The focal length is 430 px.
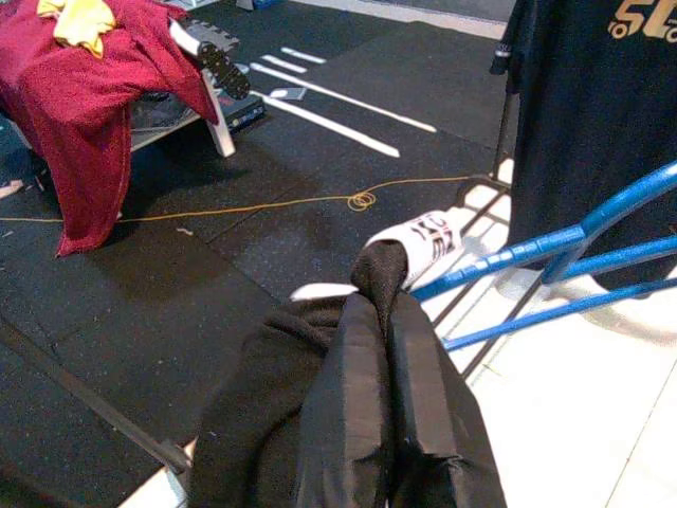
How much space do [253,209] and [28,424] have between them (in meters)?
0.744

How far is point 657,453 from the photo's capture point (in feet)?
2.488

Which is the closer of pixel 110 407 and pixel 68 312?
pixel 110 407

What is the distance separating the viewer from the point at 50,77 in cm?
99.9

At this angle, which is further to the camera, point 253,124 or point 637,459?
point 253,124

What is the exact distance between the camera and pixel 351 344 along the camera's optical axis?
0.237ft

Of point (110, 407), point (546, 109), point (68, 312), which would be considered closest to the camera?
point (110, 407)

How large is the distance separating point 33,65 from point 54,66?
0.148ft

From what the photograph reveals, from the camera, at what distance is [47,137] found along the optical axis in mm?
1045

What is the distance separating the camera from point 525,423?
80.9cm

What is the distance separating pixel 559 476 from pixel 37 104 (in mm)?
1348

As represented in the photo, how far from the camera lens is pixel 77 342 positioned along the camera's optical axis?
1.009 metres

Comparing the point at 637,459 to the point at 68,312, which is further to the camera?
the point at 68,312

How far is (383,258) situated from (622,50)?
716 mm

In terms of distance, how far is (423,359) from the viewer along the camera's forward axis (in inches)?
2.87

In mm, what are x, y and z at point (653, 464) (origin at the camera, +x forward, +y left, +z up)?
(747, -540, -367)

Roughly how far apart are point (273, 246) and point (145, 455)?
1.899 ft

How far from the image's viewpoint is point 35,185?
4.843 ft

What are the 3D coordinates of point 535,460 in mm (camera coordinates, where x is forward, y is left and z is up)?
(765, -344, -371)

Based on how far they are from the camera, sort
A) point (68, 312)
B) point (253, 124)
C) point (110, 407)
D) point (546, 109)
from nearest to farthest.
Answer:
point (110, 407), point (546, 109), point (68, 312), point (253, 124)

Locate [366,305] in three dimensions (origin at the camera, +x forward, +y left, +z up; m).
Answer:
(0.086, -0.005, -0.010)

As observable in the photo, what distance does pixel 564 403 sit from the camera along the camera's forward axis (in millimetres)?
829

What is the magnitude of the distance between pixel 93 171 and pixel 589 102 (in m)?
1.099
